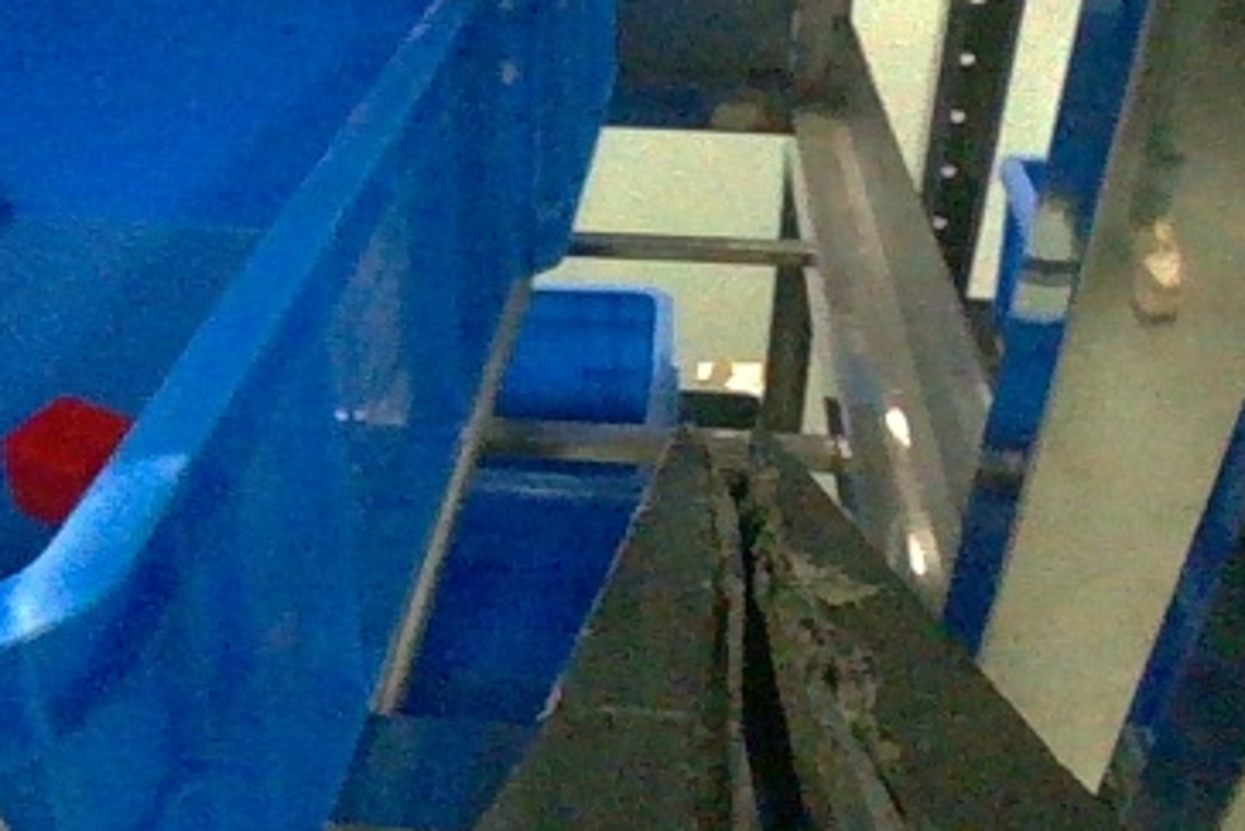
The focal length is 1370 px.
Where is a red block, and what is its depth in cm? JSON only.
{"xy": [56, 453], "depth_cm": 46.5}
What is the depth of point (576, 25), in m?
0.670
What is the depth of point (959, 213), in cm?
100.6
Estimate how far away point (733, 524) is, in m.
0.087
